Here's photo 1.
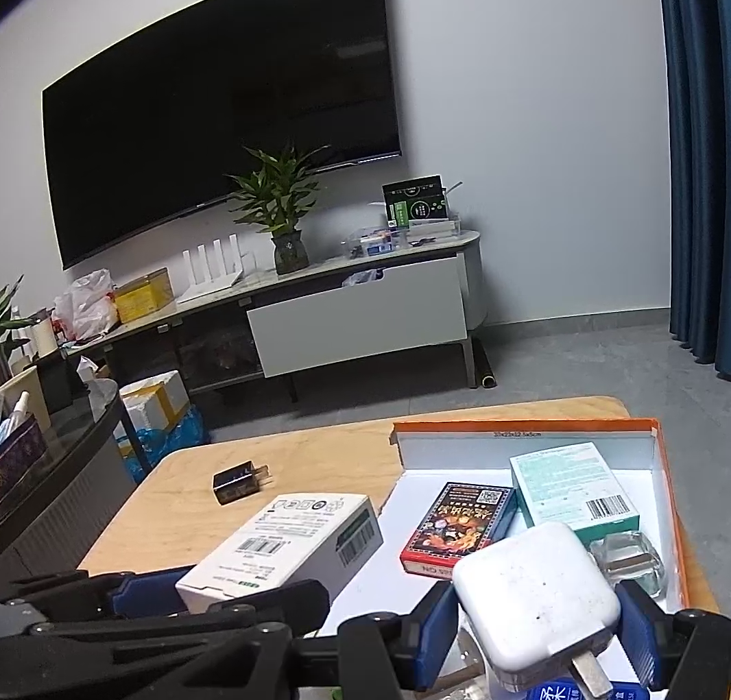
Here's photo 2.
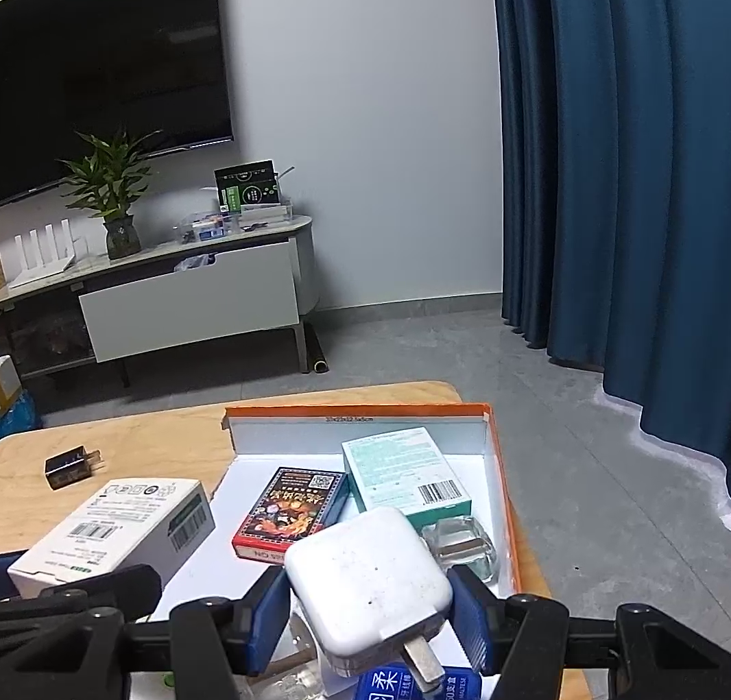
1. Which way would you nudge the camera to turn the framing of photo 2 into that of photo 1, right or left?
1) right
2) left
2
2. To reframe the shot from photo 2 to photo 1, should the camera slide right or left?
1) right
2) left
2
